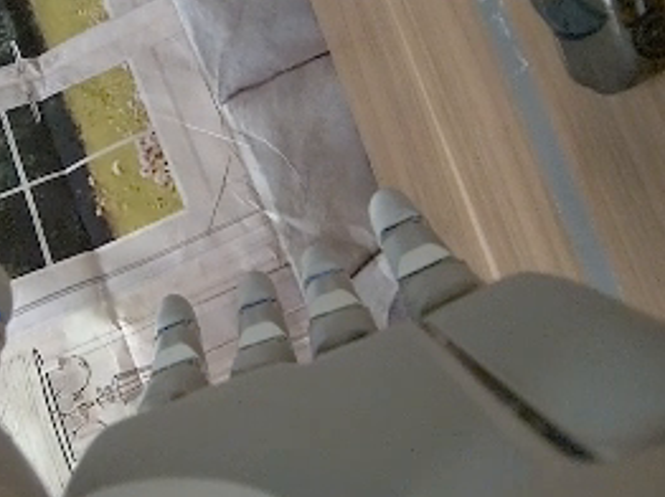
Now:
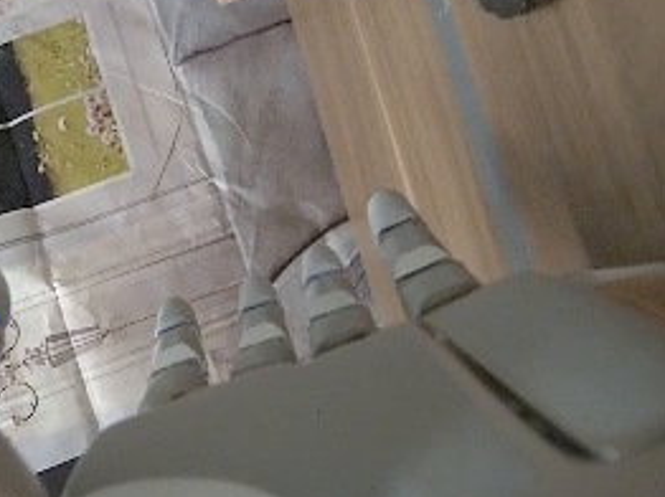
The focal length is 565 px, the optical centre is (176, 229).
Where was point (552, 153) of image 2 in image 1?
[646, 206]
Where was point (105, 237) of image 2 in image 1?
[165, 274]
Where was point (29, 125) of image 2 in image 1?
[85, 171]
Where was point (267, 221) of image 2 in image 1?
[320, 249]
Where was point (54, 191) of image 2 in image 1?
[113, 233]
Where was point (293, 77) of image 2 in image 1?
[335, 107]
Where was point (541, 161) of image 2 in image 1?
[634, 211]
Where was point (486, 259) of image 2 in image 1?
hidden
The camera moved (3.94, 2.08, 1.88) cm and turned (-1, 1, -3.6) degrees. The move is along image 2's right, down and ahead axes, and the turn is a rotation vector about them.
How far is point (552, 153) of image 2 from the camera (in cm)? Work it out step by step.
In image 1: (646, 206)
Lens distortion: small
Corrected for the turn = (646, 206) rotated by (1, -1, 3.6) degrees = (631, 225)
Parallax in x = 631 - 552 = 79 px
Pixels from centre = 631 - 176 = 455 px
Depth = (focal length × move right - pixels from centre × move ahead) / parallax = (565 × 3.94 - 455 × 1.88) / 79 = (2226.1 - 855.4) / 79 = 1370.7 / 79 = 17.4 cm
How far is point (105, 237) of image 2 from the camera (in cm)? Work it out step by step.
In image 1: (165, 274)
Lens distortion: small
Corrected for the turn = (165, 274) rotated by (1, -1, 3.6) degrees = (153, 263)
Parallax in x = 153 - 105 = 48 px
Pixels from centre = 153 - 176 = -23 px
Depth = (focal length × move right - pixels from centre × move ahead) / parallax = (565 × 3.94 - (-23) × 1.88) / 48 = (2226.1 - (-43.24)) / 48 = 2269.34 / 48 = 47.3 cm
